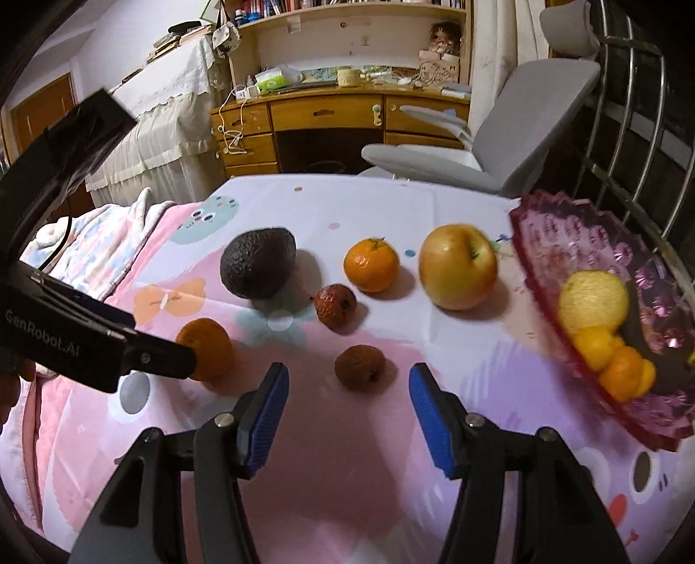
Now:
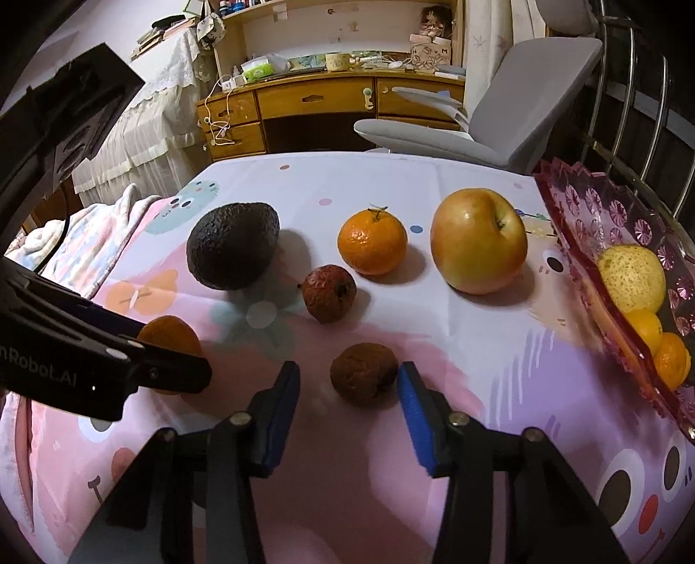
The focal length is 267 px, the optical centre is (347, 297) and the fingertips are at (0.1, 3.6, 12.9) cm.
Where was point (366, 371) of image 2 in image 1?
[361, 364]
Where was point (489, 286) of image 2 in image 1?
[464, 304]
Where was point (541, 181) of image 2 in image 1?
[515, 216]
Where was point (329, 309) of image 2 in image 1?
[335, 319]
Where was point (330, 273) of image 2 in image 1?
[337, 290]
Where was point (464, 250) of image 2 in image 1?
[442, 276]
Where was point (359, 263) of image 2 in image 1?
[359, 282]
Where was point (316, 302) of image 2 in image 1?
[325, 313]
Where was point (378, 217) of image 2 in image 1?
[376, 246]
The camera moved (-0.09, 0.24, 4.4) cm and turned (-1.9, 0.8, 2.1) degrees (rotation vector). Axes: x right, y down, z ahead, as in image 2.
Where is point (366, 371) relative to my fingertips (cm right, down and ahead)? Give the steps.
Match in image 1: (361, 364)
Lens distortion: small
Without the rotation = (361, 364) rotated by (1.9, -0.8, -2.1) degrees = (359, 354)
Parallax in y = 354 - 371 = -17 px
Pixels from centre = 354 - 297 = 57 px
Depth = (focal length × move down - pixels from centre × move ahead) / parallax = (267 × 0.24 - 57 × 4.4) / (-17) = (64.08 - 250.8) / (-17) = -186.72 / (-17) = 11.0 cm
Right of the camera = (x - centre x) × depth / focal length = (366 - 347) × 11.0 / 267 = 0.8 cm
Down from the camera = (y - centre y) × depth / focal length = (371 - 297) × 11.0 / 267 = 3.0 cm
Offset = (right, down, depth) - fingertips = (0.8, 3.0, 11.0) - (0.1, 3.6, 12.9) = (0.7, -0.6, -1.9) cm
Would closing now pinch that exact spot? maybe
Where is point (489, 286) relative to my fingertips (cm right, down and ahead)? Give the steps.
Match in image 1: (464, 304)
Lens distortion: too large to triangulate
Estimated depth ≈ 14.3 cm
Right of the camera ≈ 8.5 cm
Down from the camera ≈ -0.7 cm
Offset = (right, down, depth) - fingertips = (8.5, -0.7, 14.3) - (0.1, 3.6, 12.9) = (8.4, -4.3, 1.4) cm
Would closing now pinch that exact spot? no
